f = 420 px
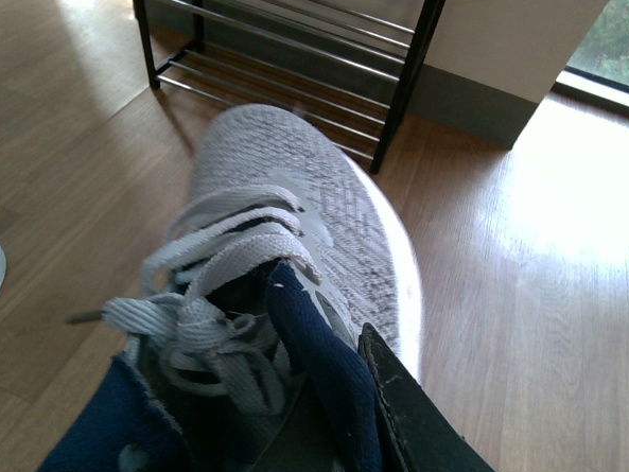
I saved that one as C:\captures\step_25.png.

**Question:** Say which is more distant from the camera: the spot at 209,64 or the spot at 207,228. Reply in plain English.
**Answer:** That's the spot at 209,64.

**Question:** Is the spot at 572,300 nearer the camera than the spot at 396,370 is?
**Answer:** no

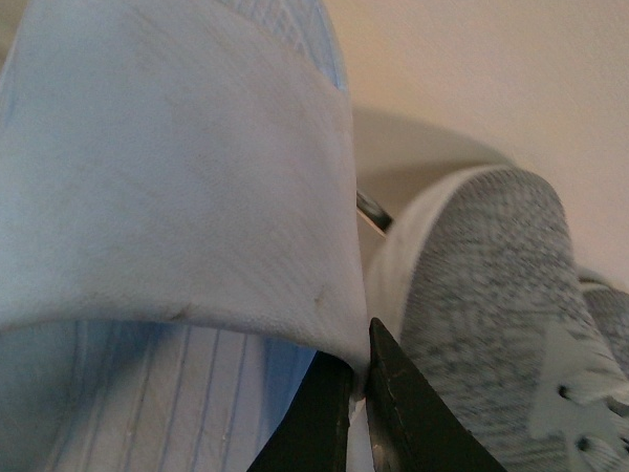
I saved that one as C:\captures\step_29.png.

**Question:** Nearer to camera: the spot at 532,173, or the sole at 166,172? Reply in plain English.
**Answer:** The sole at 166,172 is closer.

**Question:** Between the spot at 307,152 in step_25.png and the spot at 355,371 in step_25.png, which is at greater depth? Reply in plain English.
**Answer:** The spot at 307,152 in step_25.png is further away.

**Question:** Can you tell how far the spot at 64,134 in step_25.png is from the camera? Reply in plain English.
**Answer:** Depth: 79.0 cm.

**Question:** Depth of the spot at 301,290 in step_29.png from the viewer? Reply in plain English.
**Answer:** It's about 7.4 cm away.

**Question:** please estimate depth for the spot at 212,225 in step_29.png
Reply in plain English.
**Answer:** It's roughly 6.8 cm from the lens.

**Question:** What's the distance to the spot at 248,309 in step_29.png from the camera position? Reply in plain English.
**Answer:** 6.7 cm.

